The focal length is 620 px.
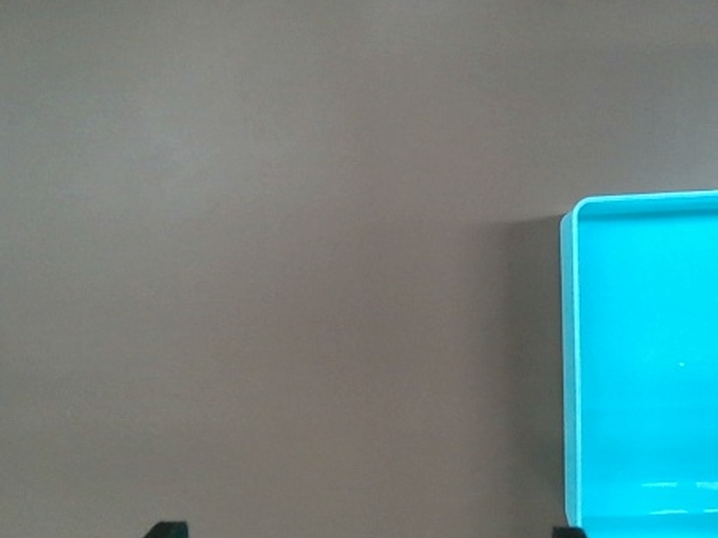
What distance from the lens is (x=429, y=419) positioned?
589 mm

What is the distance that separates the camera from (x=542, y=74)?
557 mm

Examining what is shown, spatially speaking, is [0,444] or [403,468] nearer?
[403,468]

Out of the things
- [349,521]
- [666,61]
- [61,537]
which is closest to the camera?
[666,61]

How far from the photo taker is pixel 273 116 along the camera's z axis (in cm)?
59.1

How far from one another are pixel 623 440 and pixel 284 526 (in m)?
0.35

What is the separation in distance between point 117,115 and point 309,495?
0.41 meters

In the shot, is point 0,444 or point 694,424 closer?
point 694,424

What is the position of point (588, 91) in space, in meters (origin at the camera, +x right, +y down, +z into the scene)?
(0.208, -0.161, 0.552)

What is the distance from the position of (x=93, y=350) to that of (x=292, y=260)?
8.69 inches

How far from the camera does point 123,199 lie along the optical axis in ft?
2.02

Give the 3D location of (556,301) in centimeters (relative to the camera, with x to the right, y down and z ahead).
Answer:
(18.6, 3.1, 56.6)

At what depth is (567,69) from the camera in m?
0.55

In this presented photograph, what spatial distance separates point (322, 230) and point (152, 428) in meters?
0.26

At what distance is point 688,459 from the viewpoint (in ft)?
1.83

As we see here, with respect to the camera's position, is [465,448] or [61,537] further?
[61,537]

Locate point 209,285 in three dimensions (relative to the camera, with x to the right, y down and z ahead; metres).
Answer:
(-0.143, 0.017, 0.609)

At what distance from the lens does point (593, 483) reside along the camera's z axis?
22.51 inches

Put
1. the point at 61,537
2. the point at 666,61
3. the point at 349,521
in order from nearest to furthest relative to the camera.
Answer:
the point at 666,61 < the point at 349,521 < the point at 61,537

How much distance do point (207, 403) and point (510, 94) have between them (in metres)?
0.41

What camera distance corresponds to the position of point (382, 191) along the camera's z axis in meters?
0.58

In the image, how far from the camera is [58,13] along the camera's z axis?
0.61 meters

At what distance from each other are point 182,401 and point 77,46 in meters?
0.35
